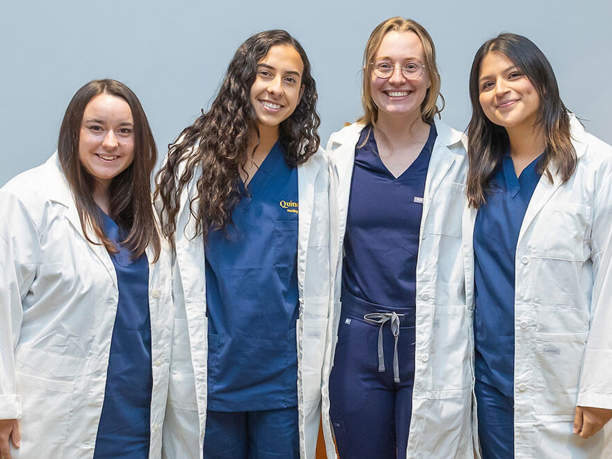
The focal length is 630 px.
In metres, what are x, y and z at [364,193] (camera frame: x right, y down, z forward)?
(0.17, -0.10, 1.78)

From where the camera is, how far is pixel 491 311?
167 cm

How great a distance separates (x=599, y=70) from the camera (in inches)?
97.9

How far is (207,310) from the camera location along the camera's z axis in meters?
1.68

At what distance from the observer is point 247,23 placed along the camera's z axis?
97.6 inches

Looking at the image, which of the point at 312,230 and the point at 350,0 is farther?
the point at 350,0

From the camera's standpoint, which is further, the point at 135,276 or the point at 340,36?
the point at 340,36

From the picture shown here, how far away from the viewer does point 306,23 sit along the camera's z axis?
97.9 inches

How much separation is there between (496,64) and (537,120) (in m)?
0.19

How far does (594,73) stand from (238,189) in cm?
162

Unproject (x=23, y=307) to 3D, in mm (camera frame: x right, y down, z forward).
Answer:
(-674, 186, 1529)

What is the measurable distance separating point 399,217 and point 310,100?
1.43ft

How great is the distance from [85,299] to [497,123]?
45.4 inches

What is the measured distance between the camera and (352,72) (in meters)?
2.50

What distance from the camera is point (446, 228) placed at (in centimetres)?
174

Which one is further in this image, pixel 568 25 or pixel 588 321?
pixel 568 25

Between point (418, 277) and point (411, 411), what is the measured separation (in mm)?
365

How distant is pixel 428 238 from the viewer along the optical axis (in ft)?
5.61

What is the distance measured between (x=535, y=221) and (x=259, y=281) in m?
0.73

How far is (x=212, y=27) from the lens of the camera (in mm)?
2472

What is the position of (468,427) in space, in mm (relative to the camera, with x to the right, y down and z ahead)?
(455, 555, 1753)
